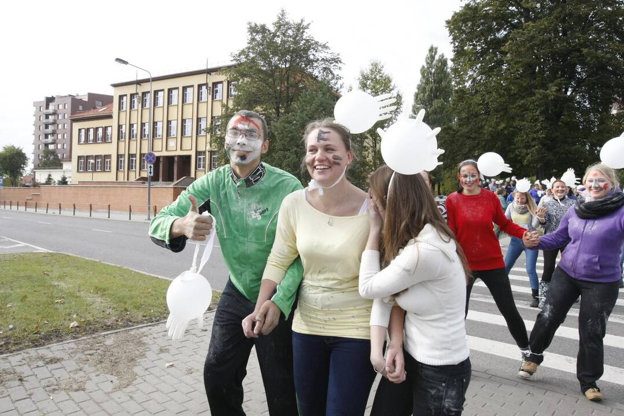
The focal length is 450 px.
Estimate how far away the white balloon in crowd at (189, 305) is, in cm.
255.1
